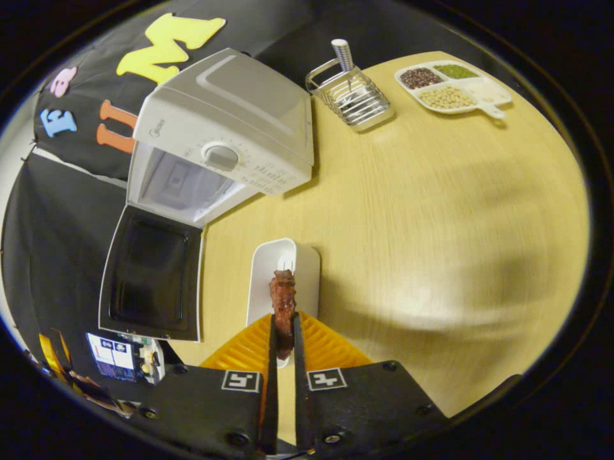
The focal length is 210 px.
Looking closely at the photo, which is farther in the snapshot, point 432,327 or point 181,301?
point 181,301

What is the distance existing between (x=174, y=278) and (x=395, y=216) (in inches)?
18.99

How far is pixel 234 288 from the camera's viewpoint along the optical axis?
1.146 feet

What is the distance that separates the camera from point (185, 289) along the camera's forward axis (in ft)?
1.351

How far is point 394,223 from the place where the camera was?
196 millimetres

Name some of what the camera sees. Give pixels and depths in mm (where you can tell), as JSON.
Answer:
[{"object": "meat", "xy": [283, 306], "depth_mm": 135}, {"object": "open microwave", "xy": [221, 137], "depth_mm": 186}, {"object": "white tray", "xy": [283, 265]}]

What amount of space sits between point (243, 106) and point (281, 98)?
0.099 m

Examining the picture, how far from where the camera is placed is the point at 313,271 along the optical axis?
0.216 metres

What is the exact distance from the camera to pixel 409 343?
0.139 m

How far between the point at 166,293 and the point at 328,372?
465 mm

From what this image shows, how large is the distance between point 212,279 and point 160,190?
1.037ft

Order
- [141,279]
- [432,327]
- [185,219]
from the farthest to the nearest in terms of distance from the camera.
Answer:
[185,219] > [141,279] > [432,327]

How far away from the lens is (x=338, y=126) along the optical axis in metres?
0.305

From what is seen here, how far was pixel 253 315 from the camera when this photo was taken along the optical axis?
219mm

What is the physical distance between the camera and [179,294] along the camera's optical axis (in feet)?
1.305

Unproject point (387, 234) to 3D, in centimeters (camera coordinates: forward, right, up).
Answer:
(19.9, 8.2, -0.4)

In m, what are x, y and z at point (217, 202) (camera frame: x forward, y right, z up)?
(0.413, -0.193, 0.070)

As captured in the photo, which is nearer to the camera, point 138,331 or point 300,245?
point 300,245
